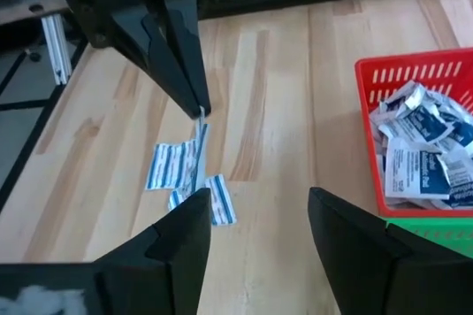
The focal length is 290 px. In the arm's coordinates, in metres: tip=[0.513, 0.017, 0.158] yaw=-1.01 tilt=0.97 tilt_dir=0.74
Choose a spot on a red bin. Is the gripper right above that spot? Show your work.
Red bin: pixel (434, 160)
Going straight down, the gripper lands at: (302, 279)
Offset right in the image ~ 0.110 m
Offset up in the image ~ 0.069 m
Image right, in the arm's axes = (cos(yaw), sin(yaw)) = (cos(-1.01), sin(-1.01)) = (0.532, -0.847)
Image up, in the arm's axes = (-sin(yaw), cos(yaw)) = (0.847, 0.532)
Move = offset right * image right + offset up * image up = 0.110 * (0.532, -0.847) + 0.069 * (0.847, 0.532) = (0.117, -0.056) m
New position = tip + move = (0.513, 0.017) + (0.117, -0.056) = (0.630, -0.039) m
Length of the move = sqrt(0.117**2 + (-0.056)**2) = 0.130 m
Lined up (within 0.02 m)? 0.130 >= 0.02, so no
